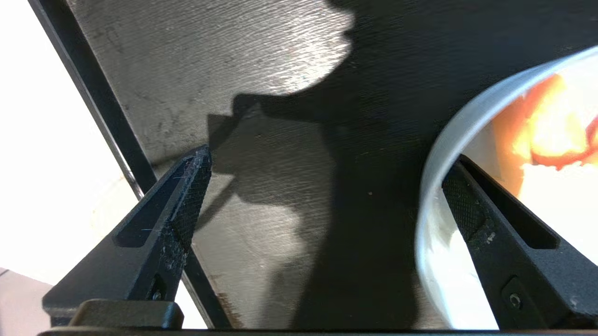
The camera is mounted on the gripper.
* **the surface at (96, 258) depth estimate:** 2.8 inches
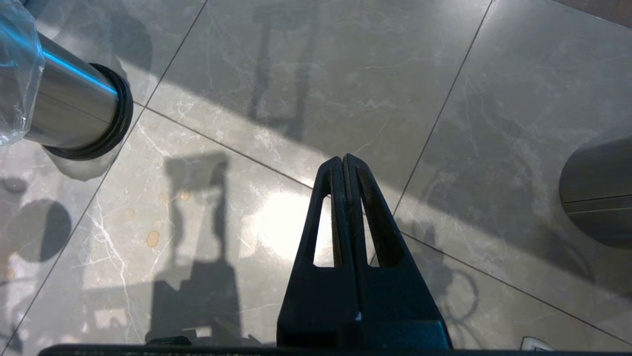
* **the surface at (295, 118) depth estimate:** 26.5 inches
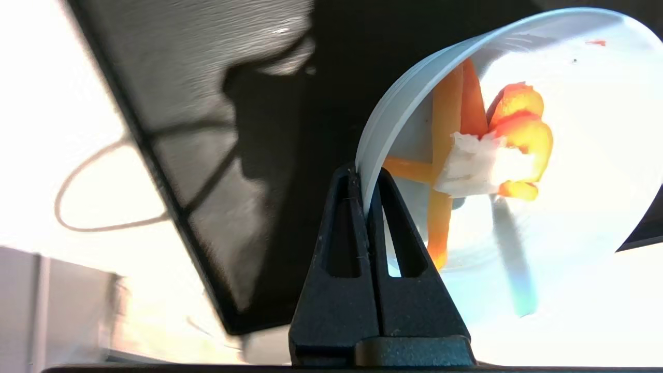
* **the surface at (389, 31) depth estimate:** 6.9 inches
